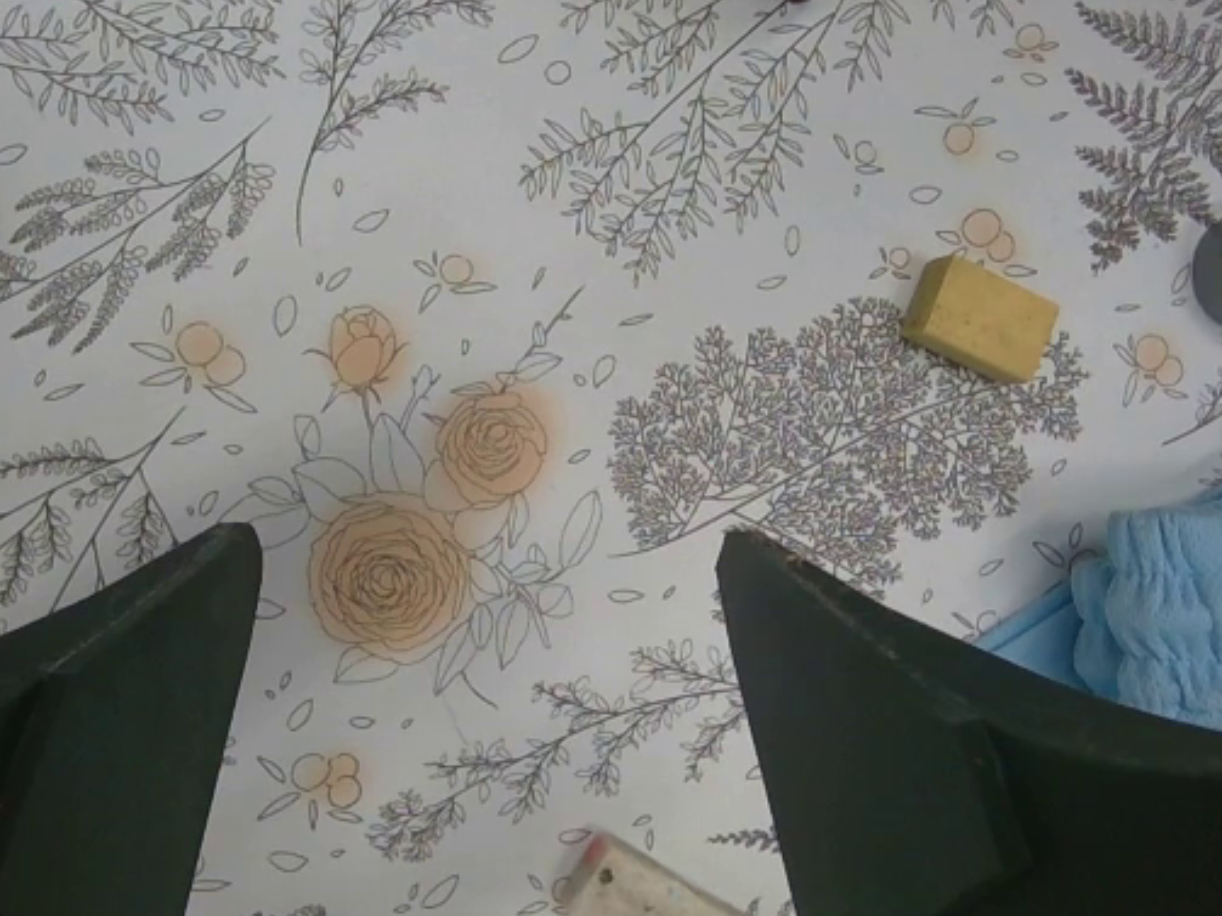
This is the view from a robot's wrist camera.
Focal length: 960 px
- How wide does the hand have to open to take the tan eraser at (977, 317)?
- 0.024 m
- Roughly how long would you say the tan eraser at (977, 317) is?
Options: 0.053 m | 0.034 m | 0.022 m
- 0.034 m
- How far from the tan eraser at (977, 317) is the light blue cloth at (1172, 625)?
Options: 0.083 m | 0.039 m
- 0.083 m
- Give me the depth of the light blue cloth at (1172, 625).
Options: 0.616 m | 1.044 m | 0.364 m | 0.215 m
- 0.215 m
